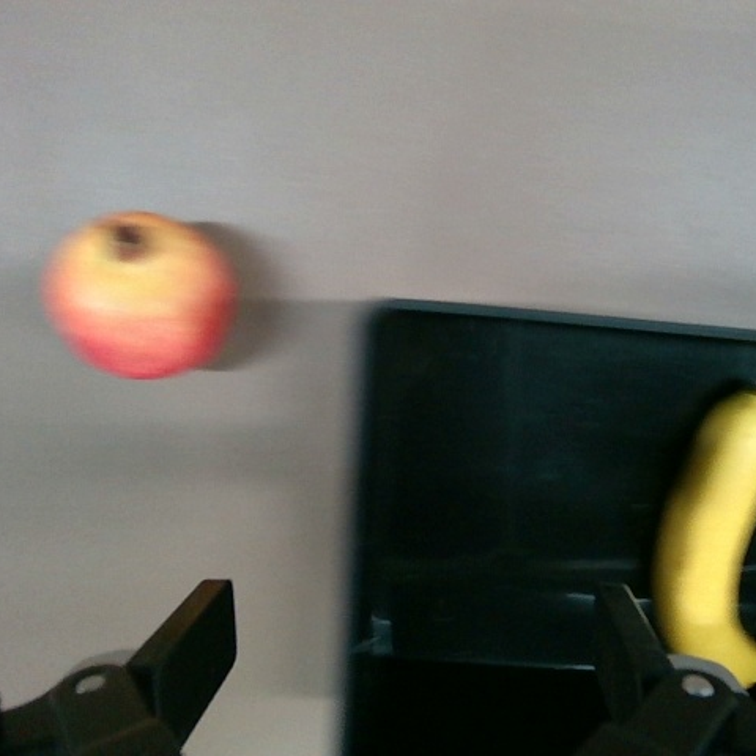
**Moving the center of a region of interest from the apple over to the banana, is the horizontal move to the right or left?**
right

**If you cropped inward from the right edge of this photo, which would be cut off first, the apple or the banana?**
the banana

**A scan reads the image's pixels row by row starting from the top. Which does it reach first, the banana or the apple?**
the apple

